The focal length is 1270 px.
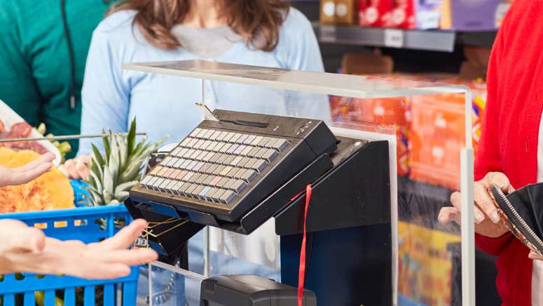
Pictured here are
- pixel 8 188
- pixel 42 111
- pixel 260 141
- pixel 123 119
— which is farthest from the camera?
pixel 42 111

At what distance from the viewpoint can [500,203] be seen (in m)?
1.91

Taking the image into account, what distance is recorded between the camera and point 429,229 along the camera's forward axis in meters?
1.88

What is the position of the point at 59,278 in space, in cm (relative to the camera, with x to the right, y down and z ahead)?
(-42, 25, 249)

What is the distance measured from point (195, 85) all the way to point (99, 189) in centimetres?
63

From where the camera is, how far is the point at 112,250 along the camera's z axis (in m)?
1.59

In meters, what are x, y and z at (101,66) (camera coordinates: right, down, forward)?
(-0.46, -0.23, 3.41)

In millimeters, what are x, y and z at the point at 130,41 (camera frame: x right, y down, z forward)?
(-380, -302, 3422)

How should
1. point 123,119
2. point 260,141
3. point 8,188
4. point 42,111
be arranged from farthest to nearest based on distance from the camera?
point 42,111 > point 123,119 > point 8,188 > point 260,141

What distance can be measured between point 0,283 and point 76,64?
5.23ft

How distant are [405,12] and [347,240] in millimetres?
2583

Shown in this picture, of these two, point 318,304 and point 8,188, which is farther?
point 8,188

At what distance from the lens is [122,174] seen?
2.55 meters

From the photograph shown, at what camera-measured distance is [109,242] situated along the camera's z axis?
1595mm

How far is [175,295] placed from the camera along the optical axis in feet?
7.61

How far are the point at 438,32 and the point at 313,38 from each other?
2.48ft

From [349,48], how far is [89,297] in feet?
11.0

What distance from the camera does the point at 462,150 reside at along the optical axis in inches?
72.5

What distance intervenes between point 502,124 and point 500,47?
0.16 m

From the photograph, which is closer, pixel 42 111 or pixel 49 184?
pixel 49 184

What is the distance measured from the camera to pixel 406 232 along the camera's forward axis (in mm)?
1891

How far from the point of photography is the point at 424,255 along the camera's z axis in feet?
6.17

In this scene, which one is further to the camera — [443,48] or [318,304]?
[443,48]
